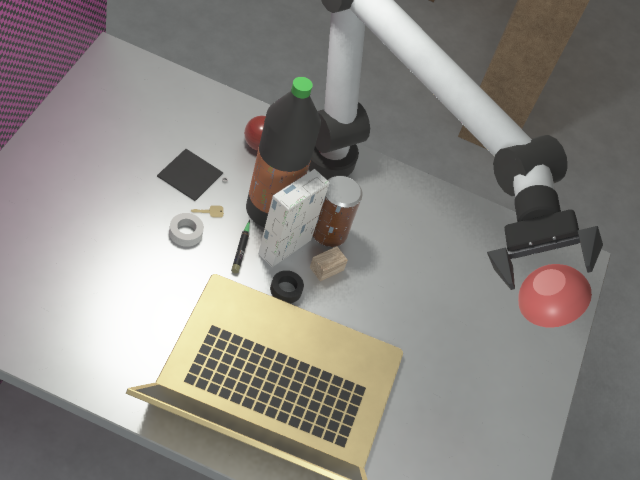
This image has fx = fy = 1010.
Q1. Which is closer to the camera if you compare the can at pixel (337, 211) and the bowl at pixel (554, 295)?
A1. the bowl

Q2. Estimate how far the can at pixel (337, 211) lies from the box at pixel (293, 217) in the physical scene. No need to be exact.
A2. 0.1 metres

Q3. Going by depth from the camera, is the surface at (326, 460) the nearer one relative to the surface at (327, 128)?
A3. yes

